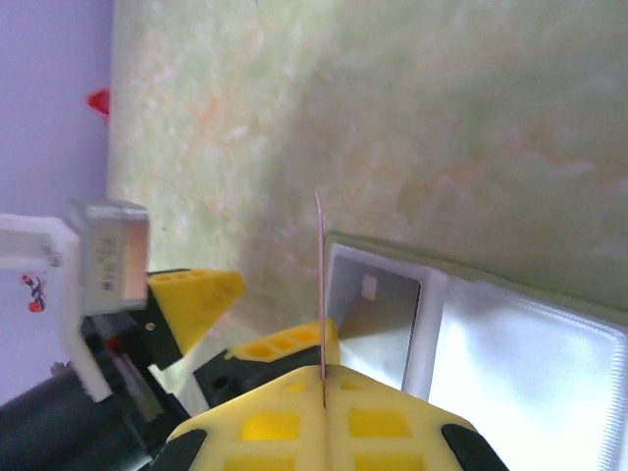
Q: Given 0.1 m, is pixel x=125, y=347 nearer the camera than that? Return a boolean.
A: false
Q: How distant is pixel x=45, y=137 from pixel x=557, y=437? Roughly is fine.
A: 0.63 m
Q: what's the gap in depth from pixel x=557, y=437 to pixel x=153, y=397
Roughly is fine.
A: 0.03 m
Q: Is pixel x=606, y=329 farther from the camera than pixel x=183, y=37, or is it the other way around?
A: pixel x=183, y=37
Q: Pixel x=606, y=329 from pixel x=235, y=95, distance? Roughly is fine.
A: 0.25 m
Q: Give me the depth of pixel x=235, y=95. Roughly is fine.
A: 0.28 m
